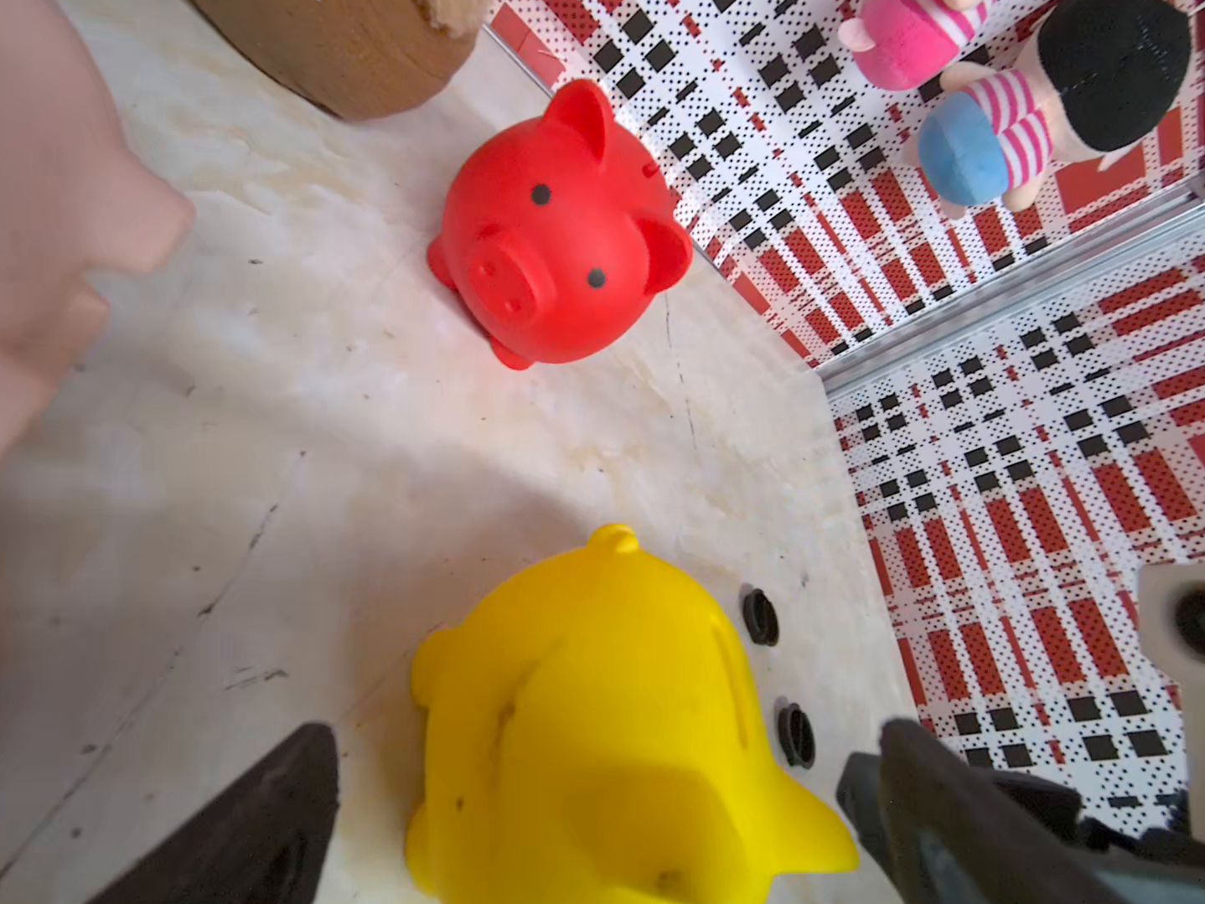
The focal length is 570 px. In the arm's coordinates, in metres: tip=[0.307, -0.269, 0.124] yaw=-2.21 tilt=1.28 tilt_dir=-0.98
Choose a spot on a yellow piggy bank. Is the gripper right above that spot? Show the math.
Yellow piggy bank: at (615, 816)
Spot straight below the gripper: (295, 811)
Gap right in the picture ≈ 0.029 m
Gap up in the picture ≈ -0.005 m
Picture right, in the arm's axes = (cos(yaw), sin(yaw)) = (cos(-2.21), sin(-2.21)) = (-0.597, -0.803)
Picture up, in the arm's axes = (-sin(yaw), cos(yaw)) = (0.803, -0.597)
Move = gap right * picture right + gap up * picture up = 0.029 * (-0.597, -0.803) + (-0.005) * (0.803, -0.597) = (-0.021, -0.020) m
New position = tip + move = (0.307, -0.269) + (-0.021, -0.020) = (0.286, -0.289) m
Length of the move = sqrt((-0.021)^2 + (-0.020)^2) = 0.029 m
Lined up (within 0.02 m)? 0.029 >= 0.02, so no
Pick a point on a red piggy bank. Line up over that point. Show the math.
Red piggy bank: at (559, 246)
Spot straight below the gripper: (295, 811)
Gap right in the picture ≈ 0.011 m
Gap up in the picture ≈ 0.175 m
Picture right, in the arm's axes = (cos(yaw), sin(yaw)) = (cos(-2.21), sin(-2.21)) = (-0.597, -0.803)
Picture up, in the arm's axes = (-sin(yaw), cos(yaw)) = (0.803, -0.597)
Move = gap right * picture right + gap up * picture up = 0.011 * (-0.597, -0.803) + 0.175 * (0.803, -0.597) = (0.134, -0.113) m
New position = tip + move = (0.307, -0.269) + (0.134, -0.113) = (0.441, -0.382) m
Length of the move = sqrt(0.134^2 + (-0.113)^2) = 0.175 m
Already lined up (within 0.02 m)? 0.175 >= 0.02, so no
